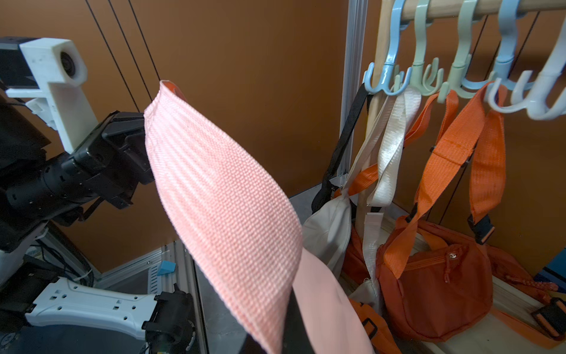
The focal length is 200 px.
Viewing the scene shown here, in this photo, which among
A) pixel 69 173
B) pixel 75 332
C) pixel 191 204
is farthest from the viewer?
pixel 75 332

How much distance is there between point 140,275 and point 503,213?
3.357 ft

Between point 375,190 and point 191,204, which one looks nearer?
point 191,204

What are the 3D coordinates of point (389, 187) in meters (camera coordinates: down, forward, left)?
(0.017, 0.366, -0.192)

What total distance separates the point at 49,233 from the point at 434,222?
3.681ft

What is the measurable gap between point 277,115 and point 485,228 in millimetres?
574

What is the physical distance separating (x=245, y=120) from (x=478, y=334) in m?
0.75

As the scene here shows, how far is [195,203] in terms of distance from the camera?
0.247 ft

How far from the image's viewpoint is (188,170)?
0.08m

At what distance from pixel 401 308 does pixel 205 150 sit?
17.80 inches

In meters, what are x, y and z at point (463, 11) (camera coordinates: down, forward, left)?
(-0.181, 0.236, -0.211)

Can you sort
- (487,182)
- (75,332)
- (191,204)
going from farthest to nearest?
1. (75,332)
2. (487,182)
3. (191,204)

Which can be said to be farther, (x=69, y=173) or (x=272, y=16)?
(x=272, y=16)

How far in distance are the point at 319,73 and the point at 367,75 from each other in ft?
1.25

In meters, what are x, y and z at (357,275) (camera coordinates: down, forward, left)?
(0.228, 0.510, -0.186)

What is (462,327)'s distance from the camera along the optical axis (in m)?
0.42

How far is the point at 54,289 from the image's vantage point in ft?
1.19

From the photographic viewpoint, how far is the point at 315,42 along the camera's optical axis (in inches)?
25.00

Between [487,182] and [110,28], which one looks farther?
[110,28]

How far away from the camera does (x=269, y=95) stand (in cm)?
63.8

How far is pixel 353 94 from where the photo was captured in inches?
30.38

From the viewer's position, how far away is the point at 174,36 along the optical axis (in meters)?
0.46

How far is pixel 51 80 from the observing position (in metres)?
0.15
